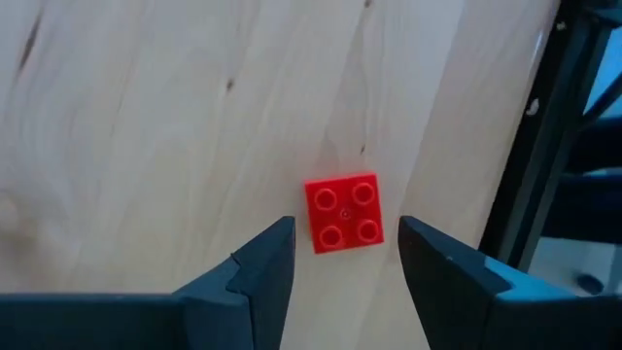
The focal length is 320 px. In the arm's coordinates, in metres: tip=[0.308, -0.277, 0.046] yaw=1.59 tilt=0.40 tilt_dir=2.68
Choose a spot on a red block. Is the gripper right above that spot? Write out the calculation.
Red block: pixel (344, 197)
Where the gripper would land: (324, 221)
Offset right in the image ≈ 0.008 m
Offset up in the image ≈ 0.011 m
Image right, in the arm's axes = (cos(yaw), sin(yaw)) = (cos(1.59), sin(1.59)) = (-0.019, 1.000)
Image up, in the arm's axes = (-sin(yaw), cos(yaw)) = (-1.000, -0.019)
Move = offset right × image right + offset up × image up = 0.008 × (-0.019, 1.000) + 0.011 × (-1.000, -0.019) = (-0.011, 0.008) m
Target = tip + move = (0.308, -0.277) + (-0.011, 0.008) = (0.297, -0.269) m
Length of the move = √((-0.011)² + 0.008²) = 0.014 m
Lined up (within 0.02 m)? 0.014 < 0.02, so yes
